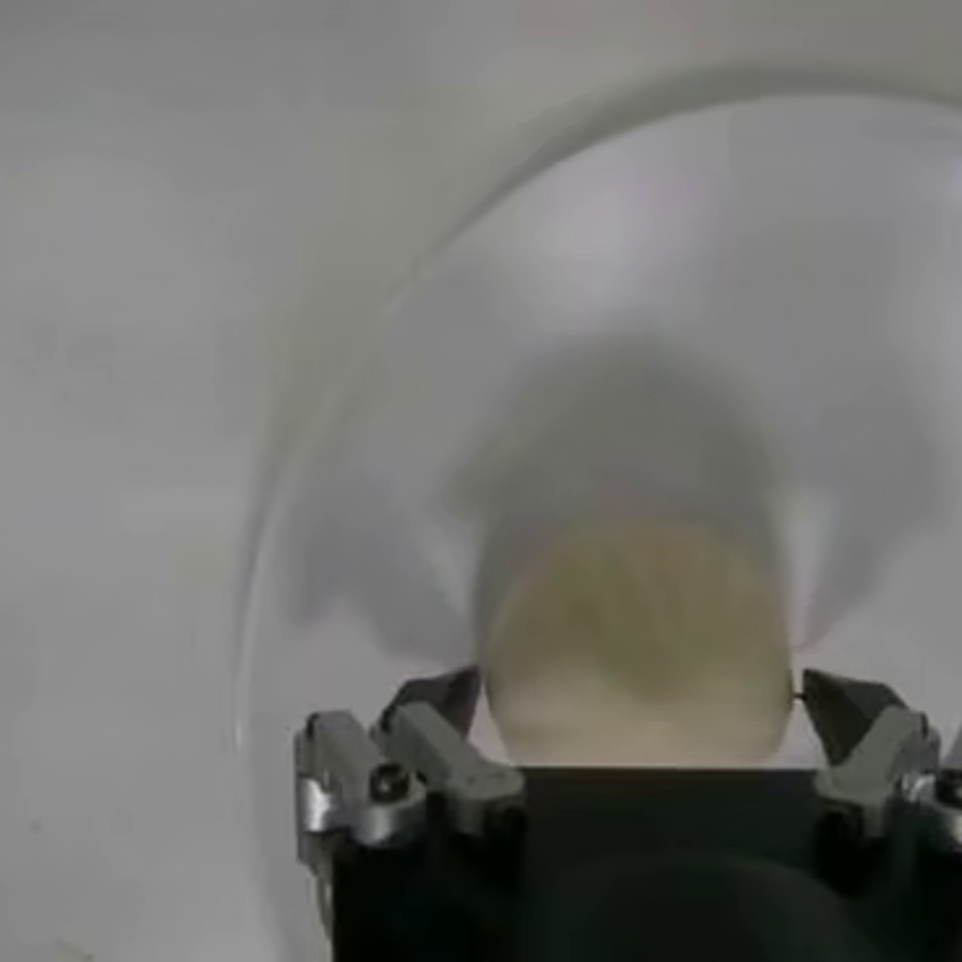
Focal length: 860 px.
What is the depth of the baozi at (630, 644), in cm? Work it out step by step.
Real size ≈ 8.7 cm
Endpoints: (479, 644), (788, 644)
Apparent size = 788 - 479 = 309 px
Depth = focal length × real size / apparent size = 860 × 8.7 / 309 = 24.2 cm
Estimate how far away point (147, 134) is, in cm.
23.8
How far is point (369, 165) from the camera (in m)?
0.24
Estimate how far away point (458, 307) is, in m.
0.22
